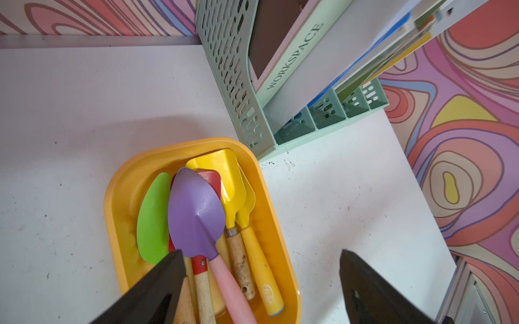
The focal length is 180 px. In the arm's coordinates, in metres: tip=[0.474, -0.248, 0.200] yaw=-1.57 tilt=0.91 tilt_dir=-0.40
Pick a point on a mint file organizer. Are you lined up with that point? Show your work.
Mint file organizer: at (238, 84)
Spot straight below the gripper: (205, 242)
Error right in the image ≈ 0.019 m
Error up in the image ≈ 0.199 m
Image right, in the arm's axes = (cos(yaw), sin(yaw)) = (cos(-1.57), sin(-1.57)) = (0.001, -1.000)
Image up, in the arm's axes = (-sin(yaw), cos(yaw)) = (1.000, 0.001)
Move = error right * image right + error up * image up = 0.019 * (0.001, -1.000) + 0.199 * (1.000, 0.001) = (0.199, -0.019) m
Goal = tip + move = (0.474, -0.248) + (0.199, -0.019) = (0.673, -0.267) m
Distance to move = sqrt(0.199^2 + (-0.019)^2) = 0.200 m
Lined up (within 0.02 m)? 0.200 >= 0.02, so no
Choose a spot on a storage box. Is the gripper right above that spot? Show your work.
Storage box: at (112, 201)
Spot straight below the gripper: (205, 242)
Error right in the image ≈ -0.094 m
Error up in the image ≈ 0.036 m
Image right, in the arm's axes = (cos(yaw), sin(yaw)) = (cos(-1.57), sin(-1.57)) = (0.001, -1.000)
Image up, in the arm's axes = (-sin(yaw), cos(yaw)) = (1.000, 0.001)
Move = error right * image right + error up * image up = -0.094 * (0.001, -1.000) + 0.036 * (1.000, 0.001) = (0.036, 0.094) m
Goal = tip + move = (0.474, -0.248) + (0.036, 0.094) = (0.510, -0.154) m
Distance to move = sqrt(0.036^2 + 0.094^2) = 0.101 m
Lined up (within 0.02 m)? 0.101 >= 0.02, so no
